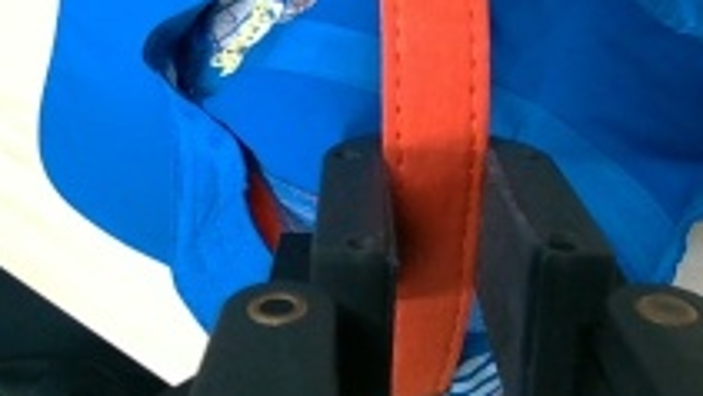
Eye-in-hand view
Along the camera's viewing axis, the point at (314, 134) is 155 millimetres out.
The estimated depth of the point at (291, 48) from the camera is 157 millimetres.
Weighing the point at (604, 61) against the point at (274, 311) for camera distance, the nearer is the point at (274, 311).
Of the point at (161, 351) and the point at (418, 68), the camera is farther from the point at (161, 351).
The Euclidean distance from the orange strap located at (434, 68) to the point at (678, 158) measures 50 millimetres.
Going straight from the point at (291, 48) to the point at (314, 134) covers 20 millimetres.
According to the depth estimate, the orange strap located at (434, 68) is 105 millimetres from the camera.
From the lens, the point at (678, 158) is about 124 millimetres away.
